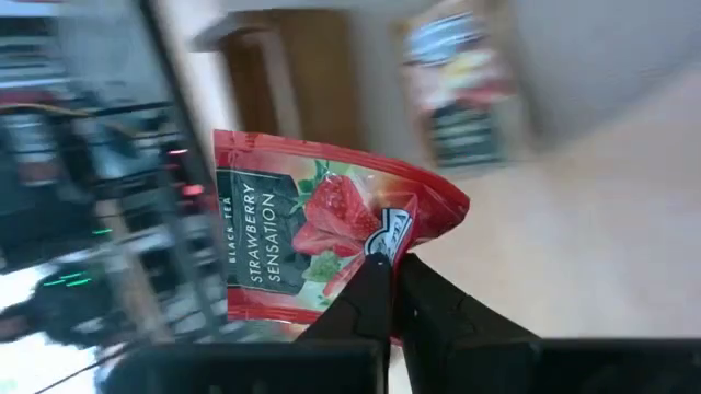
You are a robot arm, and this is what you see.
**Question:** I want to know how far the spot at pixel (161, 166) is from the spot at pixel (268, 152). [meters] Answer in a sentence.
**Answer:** The vector from the spot at pixel (161, 166) to the spot at pixel (268, 152) has a length of 2.486m.

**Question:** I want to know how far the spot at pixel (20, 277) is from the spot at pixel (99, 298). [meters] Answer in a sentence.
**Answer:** The vector from the spot at pixel (20, 277) to the spot at pixel (99, 298) has a length of 0.397m.

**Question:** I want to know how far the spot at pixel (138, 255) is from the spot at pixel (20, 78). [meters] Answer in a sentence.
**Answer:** The vector from the spot at pixel (138, 255) to the spot at pixel (20, 78) has a length of 1.463m.

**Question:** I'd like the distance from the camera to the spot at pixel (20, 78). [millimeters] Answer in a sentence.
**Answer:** The camera sees the spot at pixel (20, 78) at a depth of 2356mm.

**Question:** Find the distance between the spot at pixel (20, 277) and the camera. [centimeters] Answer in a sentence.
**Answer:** The camera sees the spot at pixel (20, 277) at a depth of 196.5cm.

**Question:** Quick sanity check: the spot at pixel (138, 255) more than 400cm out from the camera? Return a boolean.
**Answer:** false

